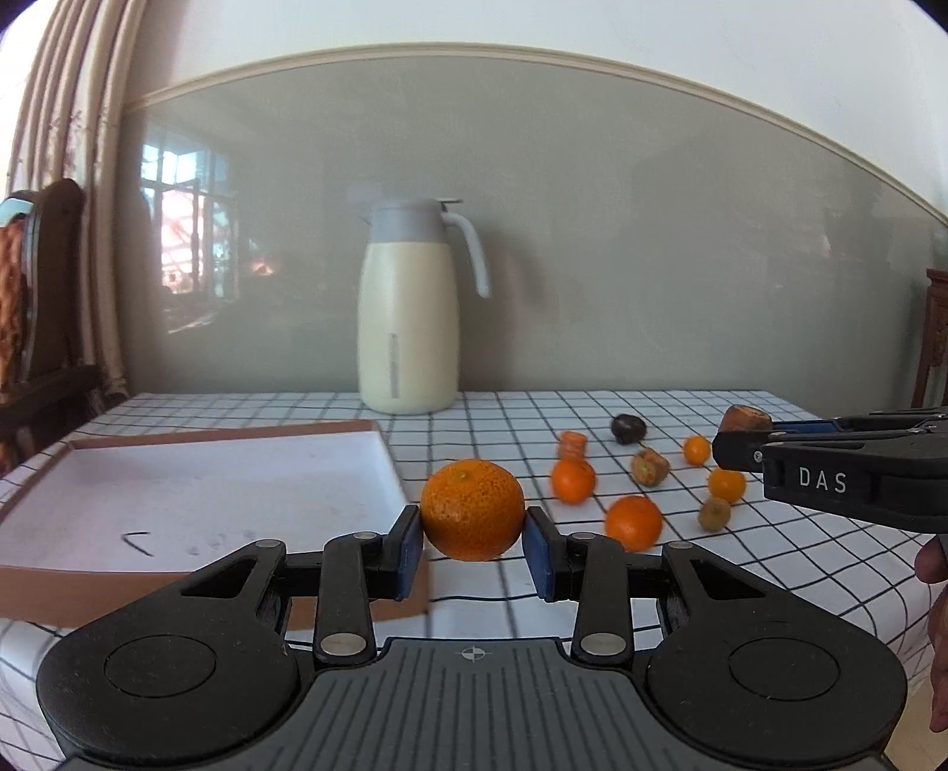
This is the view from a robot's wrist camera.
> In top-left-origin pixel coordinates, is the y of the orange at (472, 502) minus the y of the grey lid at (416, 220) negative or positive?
positive
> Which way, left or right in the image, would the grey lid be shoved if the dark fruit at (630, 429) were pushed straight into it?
left
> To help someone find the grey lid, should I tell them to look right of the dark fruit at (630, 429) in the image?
no
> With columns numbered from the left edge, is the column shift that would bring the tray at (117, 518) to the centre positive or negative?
positive
